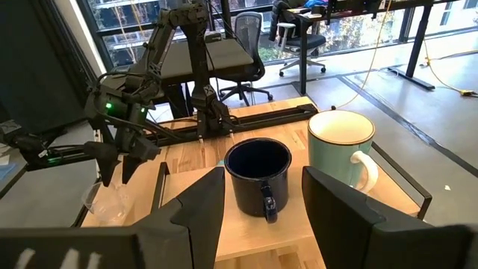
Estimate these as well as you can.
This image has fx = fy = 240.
[request] Would the gripper have to move left or right to meet the teal mug at [340, 129]? Tell me briefly.
[reply] Right, as far as I can tell.
[request] What advance is still needed to bring the fingertips level with the teal mug at [340, 129], in centimetres? Answer in a sentence.
[reply] That'd be 23.9 cm.
[request] Determine the axial distance between the fingertips and the black mug at [258, 159]. Use centimetres. Tell me briefly.
[reply] 28.1 cm in the pointing direction.
